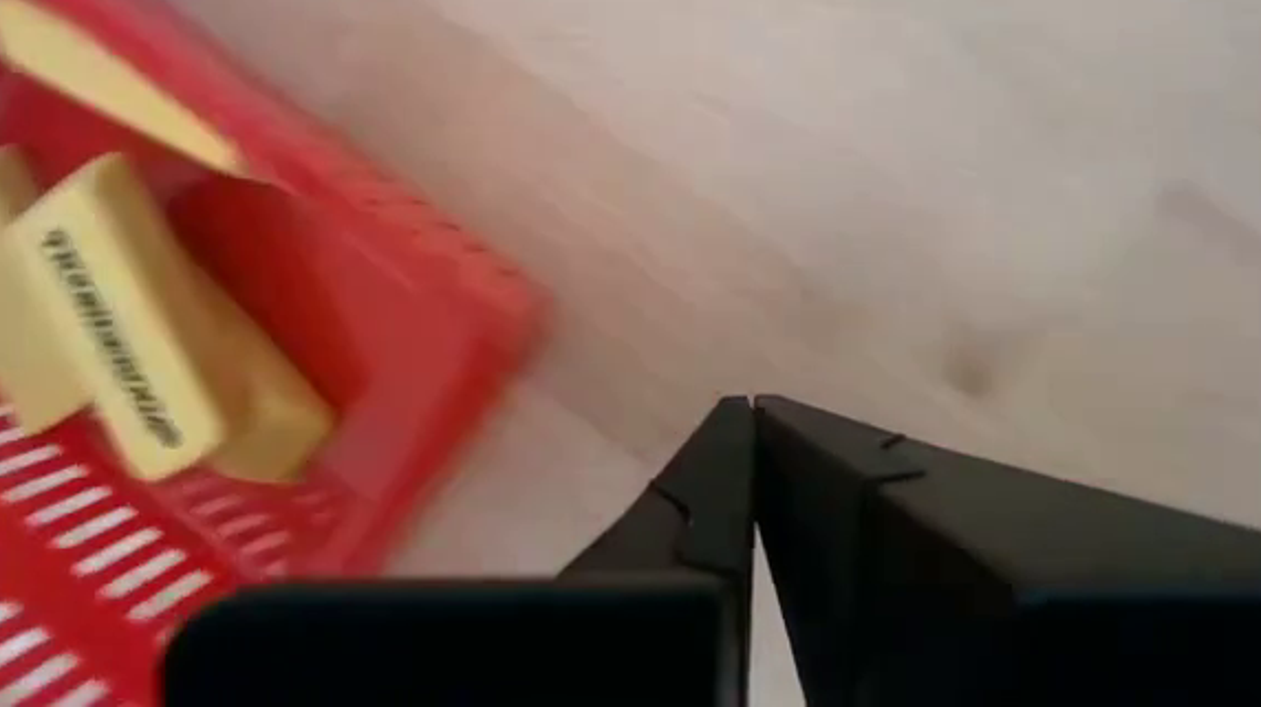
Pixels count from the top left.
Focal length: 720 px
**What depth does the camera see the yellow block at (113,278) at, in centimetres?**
12.4 cm

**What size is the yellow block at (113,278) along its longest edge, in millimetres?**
55 mm

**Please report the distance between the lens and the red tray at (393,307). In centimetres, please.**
13.6 cm

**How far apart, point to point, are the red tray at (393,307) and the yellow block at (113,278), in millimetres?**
46 mm

